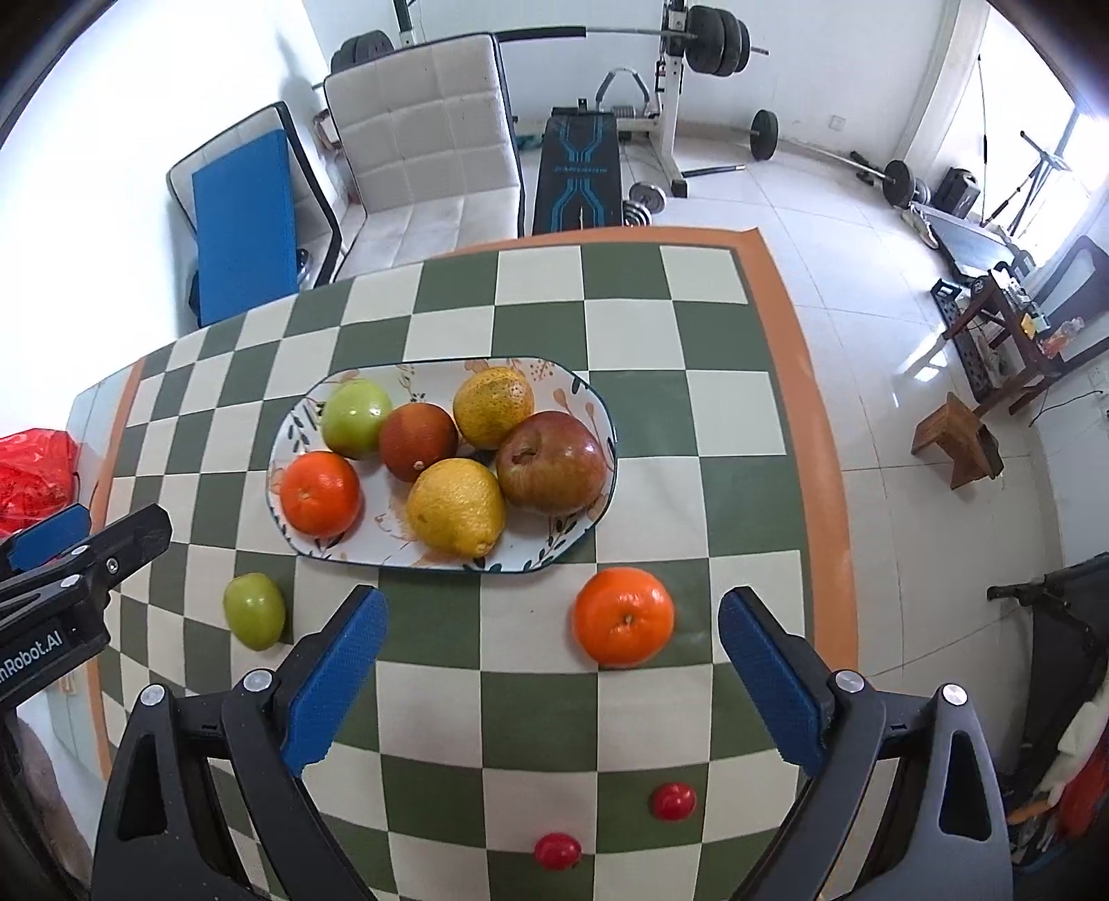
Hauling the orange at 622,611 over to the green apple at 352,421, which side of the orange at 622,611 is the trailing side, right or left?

right

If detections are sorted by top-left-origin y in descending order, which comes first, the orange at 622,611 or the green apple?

the orange

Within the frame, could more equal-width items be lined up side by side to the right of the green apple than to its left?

yes

